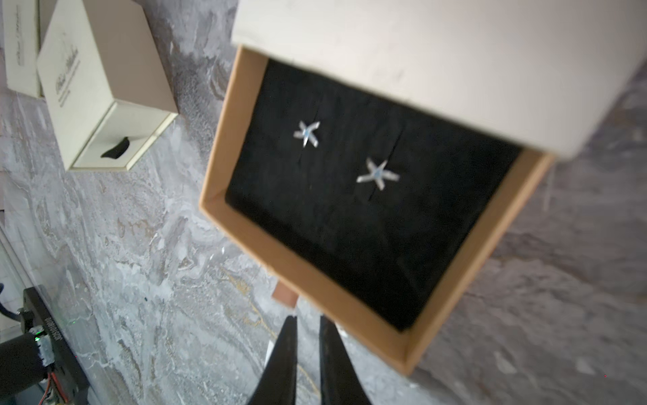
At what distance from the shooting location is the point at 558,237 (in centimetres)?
6.9

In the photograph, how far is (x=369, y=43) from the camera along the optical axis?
0.065 metres

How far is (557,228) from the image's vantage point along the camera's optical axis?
0.226ft

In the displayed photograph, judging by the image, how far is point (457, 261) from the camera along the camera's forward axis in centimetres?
7.9

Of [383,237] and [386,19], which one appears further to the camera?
[383,237]

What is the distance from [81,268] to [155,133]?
204 mm

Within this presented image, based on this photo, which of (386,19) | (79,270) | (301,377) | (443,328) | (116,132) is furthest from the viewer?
(79,270)

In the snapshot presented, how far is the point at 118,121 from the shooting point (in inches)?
5.19

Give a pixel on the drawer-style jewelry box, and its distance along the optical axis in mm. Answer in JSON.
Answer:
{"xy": [436, 63], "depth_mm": 58}

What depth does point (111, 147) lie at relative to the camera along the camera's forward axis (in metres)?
0.151

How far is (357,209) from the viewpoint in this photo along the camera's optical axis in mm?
97

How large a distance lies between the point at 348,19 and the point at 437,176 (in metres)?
0.056

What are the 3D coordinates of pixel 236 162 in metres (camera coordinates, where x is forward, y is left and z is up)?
(0.126, 0.041, 0.019)

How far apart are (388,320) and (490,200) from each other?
0.189ft

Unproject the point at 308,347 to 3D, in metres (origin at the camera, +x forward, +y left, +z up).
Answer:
(0.115, 0.001, -0.070)

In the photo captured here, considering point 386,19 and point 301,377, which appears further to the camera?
point 301,377

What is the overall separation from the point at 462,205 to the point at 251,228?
0.095 meters

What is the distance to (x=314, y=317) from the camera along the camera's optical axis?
0.368 ft
